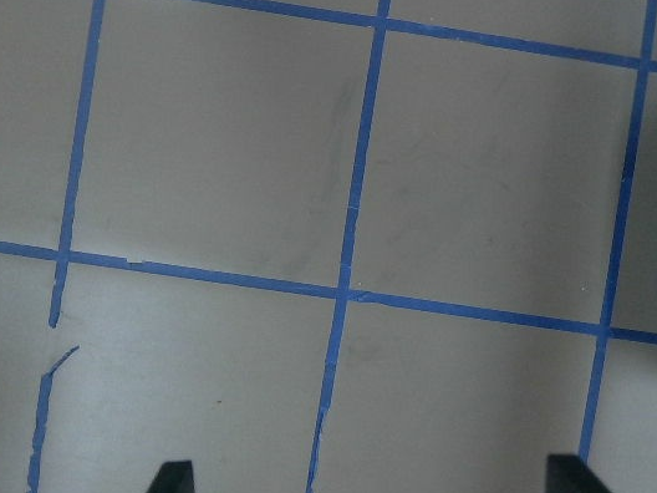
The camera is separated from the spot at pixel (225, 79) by 19.9 inches.
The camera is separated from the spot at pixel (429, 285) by 20.2 inches.
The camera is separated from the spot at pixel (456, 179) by 20.2 inches.
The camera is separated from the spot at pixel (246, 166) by 20.0 inches.
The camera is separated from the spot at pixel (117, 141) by 19.8 inches.
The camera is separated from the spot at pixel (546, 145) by 20.2 inches.
